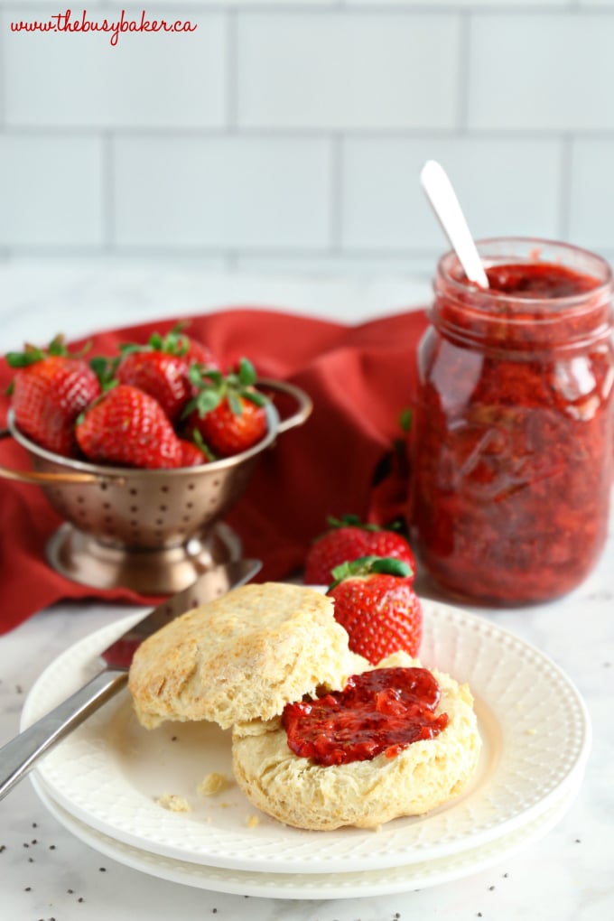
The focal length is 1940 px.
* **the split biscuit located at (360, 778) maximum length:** 3.1 in
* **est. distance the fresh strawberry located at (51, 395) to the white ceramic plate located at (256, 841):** 10.0 in
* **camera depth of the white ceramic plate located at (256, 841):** 24.7 in
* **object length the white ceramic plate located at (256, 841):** 7.4 in
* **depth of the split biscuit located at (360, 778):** 24.8 in
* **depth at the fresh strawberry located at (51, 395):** 31.9 in
